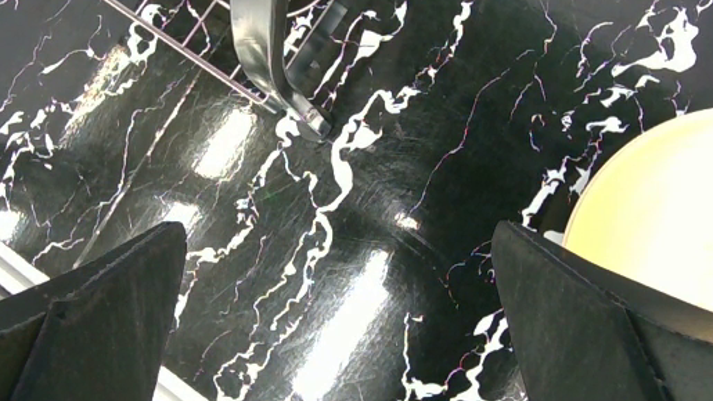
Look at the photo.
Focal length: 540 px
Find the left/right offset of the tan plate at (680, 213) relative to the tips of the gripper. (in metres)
right 0.196
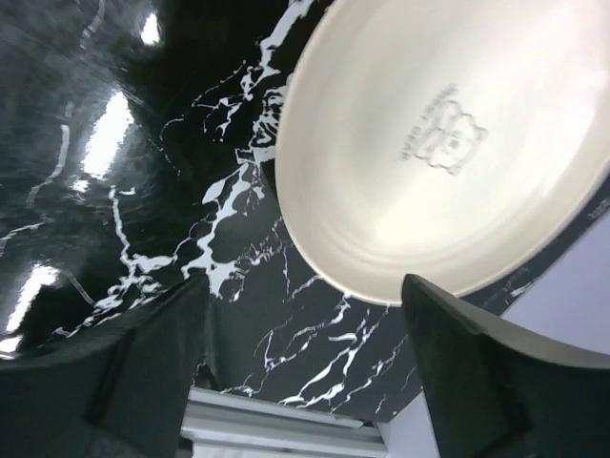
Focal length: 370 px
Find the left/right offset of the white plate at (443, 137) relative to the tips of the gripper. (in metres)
right 0.078
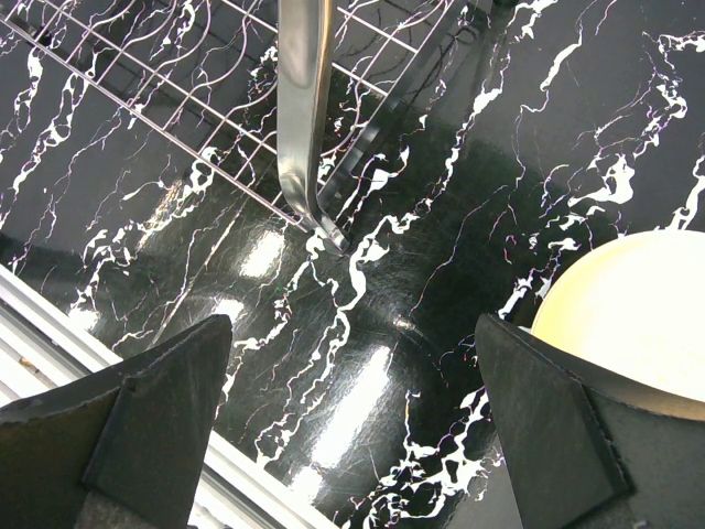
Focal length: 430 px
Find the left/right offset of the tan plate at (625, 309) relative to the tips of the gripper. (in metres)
right 0.200
